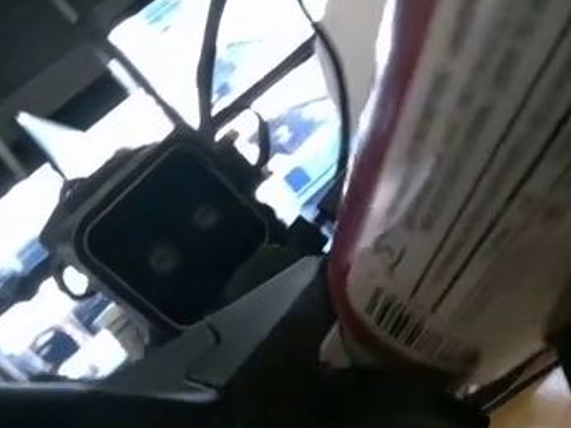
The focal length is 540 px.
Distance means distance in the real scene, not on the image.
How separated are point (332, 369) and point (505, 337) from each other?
0.032m

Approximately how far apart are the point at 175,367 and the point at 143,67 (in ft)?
9.224

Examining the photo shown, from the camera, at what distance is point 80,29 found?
2722 millimetres

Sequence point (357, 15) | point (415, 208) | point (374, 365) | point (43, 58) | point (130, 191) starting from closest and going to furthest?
point (415, 208)
point (374, 365)
point (130, 191)
point (357, 15)
point (43, 58)

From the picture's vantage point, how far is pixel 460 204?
5.8 cm

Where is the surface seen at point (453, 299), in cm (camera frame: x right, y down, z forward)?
(2.2, 1.1, 6.9)

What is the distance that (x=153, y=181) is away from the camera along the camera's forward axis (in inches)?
6.90

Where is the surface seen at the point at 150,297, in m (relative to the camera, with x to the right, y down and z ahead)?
(-0.040, 0.025, 0.172)

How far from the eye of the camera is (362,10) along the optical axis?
0.400 metres

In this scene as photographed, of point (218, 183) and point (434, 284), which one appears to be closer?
point (434, 284)

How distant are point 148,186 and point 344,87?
0.247m

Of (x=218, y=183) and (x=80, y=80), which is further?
(x=80, y=80)

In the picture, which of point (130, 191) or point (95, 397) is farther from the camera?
point (130, 191)

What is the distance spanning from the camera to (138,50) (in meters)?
2.704

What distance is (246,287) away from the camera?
0.172 m

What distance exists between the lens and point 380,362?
85mm

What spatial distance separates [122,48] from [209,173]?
2748 mm

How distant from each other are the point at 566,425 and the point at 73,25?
2835 mm

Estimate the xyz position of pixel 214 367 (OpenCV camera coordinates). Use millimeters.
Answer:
(-8, 18, 67)

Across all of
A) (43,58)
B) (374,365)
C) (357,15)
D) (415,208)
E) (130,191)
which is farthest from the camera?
(43,58)

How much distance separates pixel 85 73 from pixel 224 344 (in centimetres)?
290.0

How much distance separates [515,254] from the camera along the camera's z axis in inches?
2.38

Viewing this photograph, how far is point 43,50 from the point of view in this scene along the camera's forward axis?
272.9 cm
